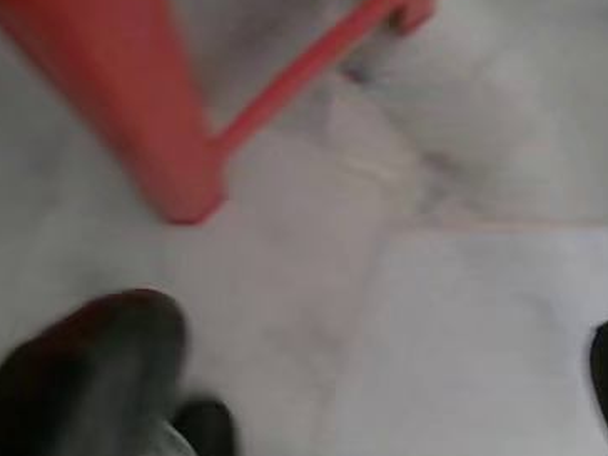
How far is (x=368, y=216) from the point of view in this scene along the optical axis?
0.677 metres

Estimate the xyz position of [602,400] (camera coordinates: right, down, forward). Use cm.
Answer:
(4.4, 2.5, 9.5)

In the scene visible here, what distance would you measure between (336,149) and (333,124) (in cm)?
2.5

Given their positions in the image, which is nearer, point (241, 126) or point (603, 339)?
point (603, 339)

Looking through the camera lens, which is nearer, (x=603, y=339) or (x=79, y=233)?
(x=603, y=339)

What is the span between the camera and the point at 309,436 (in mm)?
658

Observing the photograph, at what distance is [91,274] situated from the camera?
661 mm

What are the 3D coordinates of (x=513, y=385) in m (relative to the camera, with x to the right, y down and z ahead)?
(0.217, 0.162, 0.674)

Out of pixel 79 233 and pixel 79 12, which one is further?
pixel 79 233

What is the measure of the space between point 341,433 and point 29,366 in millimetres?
623

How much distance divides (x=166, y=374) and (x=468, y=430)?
62.6 centimetres

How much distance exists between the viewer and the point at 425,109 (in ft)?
2.269

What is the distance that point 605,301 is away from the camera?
705 mm

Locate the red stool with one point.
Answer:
(137, 44)

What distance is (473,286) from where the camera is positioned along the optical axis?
2.229 feet

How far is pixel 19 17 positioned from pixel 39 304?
1.447 ft

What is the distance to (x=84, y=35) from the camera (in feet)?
1.041

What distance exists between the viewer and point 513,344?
0.678m
